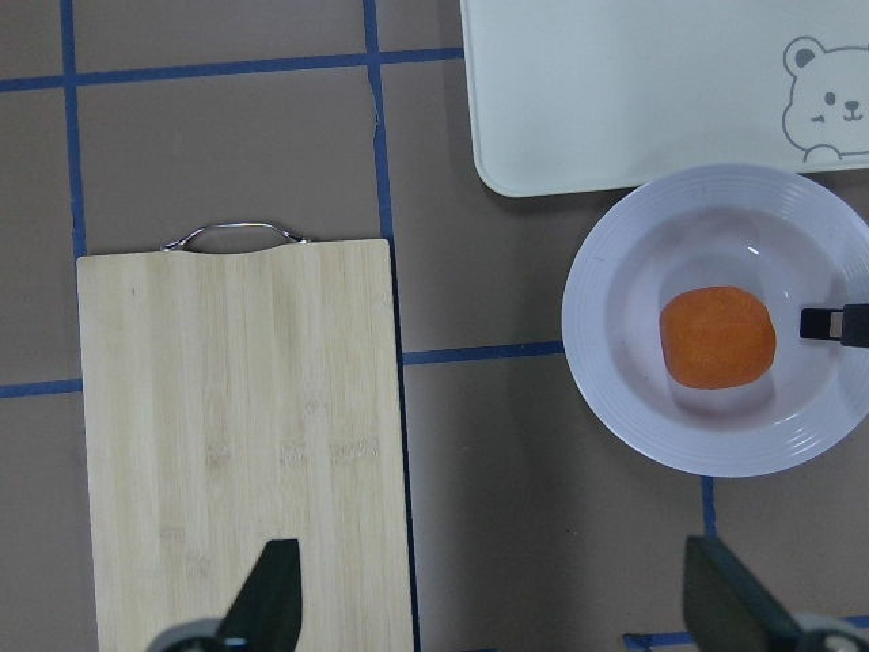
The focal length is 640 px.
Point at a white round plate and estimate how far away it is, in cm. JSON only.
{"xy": [765, 231], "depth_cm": 47.7}
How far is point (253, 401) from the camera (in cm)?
49.6
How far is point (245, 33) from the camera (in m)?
0.50
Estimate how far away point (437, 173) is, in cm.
50.6
